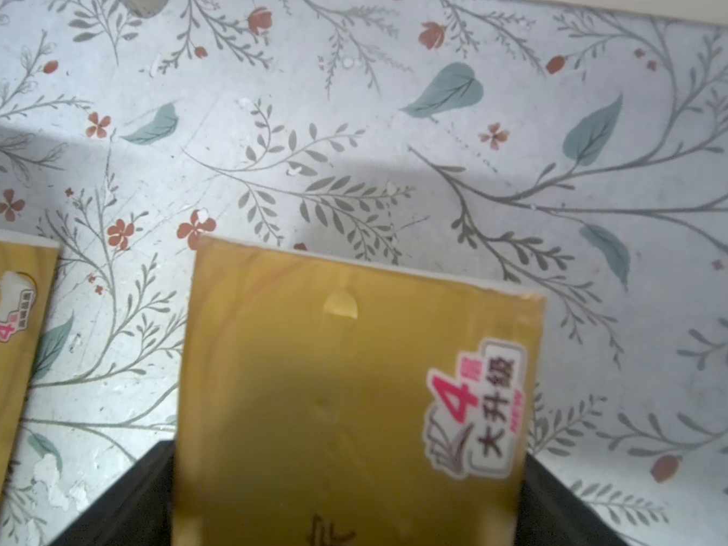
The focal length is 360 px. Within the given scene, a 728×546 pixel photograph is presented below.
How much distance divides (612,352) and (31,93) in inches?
11.08

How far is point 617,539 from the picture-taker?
6.8 centimetres

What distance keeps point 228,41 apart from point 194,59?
0.018m

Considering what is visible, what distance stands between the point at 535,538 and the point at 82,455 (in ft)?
0.581

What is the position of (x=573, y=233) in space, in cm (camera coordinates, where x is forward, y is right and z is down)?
(15.5, 8.4, -1.5)

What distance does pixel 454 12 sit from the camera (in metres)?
0.159

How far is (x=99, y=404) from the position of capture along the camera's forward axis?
0.506 ft

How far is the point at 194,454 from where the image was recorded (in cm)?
7.4

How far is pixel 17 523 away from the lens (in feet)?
0.501

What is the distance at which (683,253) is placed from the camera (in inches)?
6.05

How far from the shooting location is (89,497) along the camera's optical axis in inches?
6.01

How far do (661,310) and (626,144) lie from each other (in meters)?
0.063

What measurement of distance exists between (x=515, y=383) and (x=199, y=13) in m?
0.192

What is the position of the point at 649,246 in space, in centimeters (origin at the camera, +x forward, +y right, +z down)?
(15.4, 11.3, -1.0)

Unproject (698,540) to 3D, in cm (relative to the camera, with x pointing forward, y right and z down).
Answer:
(14.9, 12.3, 9.2)

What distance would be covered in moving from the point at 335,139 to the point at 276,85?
0.036 metres

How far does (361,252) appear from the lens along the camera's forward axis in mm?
155

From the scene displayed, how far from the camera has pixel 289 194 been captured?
15.7cm
